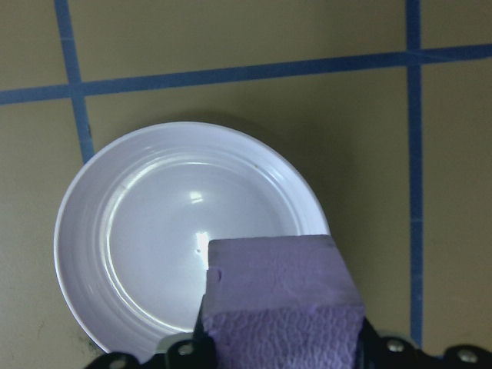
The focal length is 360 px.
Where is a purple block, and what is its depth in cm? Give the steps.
Position in the image: (282, 307)
Opposite edges: (203, 302), (361, 302)
Span in the image = 361 − 203 = 158 px
Real span ≈ 5.3 cm
Distance = focal length × real span / span in the image = 360 × 5.3 / 158 = 12.1 cm
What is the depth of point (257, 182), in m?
0.259
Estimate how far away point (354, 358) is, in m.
0.114
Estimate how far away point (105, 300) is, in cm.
27.5
